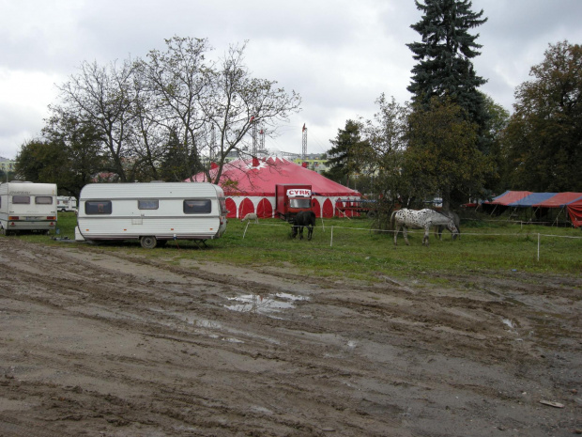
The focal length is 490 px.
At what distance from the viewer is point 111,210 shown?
19422 millimetres

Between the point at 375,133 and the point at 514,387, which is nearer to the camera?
the point at 514,387

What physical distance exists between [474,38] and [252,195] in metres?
19.4

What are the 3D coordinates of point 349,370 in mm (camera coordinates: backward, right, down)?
(-5961, 715, 1854)

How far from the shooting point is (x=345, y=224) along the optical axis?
110 feet

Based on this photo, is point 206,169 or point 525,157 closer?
point 206,169

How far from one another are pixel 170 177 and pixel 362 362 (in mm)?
20369

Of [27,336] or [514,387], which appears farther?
[27,336]

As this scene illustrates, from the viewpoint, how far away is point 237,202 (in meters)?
38.5

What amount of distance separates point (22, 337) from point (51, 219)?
20.7 metres

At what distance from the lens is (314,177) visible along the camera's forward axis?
44844mm

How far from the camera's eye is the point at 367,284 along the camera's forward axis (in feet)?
38.4

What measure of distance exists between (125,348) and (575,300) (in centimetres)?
889

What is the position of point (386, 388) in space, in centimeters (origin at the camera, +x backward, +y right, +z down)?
(-545, 106, 189)

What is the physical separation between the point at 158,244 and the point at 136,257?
3.91 metres

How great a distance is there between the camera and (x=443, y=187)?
85.6 ft

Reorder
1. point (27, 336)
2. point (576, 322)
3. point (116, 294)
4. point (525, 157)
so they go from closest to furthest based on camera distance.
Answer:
point (27, 336), point (576, 322), point (116, 294), point (525, 157)

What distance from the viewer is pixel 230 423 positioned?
14.8ft

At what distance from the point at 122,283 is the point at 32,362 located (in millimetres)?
5762

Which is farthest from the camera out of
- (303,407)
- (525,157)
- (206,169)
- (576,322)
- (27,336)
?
(525,157)

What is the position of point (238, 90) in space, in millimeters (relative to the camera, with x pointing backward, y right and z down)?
(-23016, -2452, -6009)

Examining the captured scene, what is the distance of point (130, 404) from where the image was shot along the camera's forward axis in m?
4.88

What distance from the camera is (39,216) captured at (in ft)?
83.7
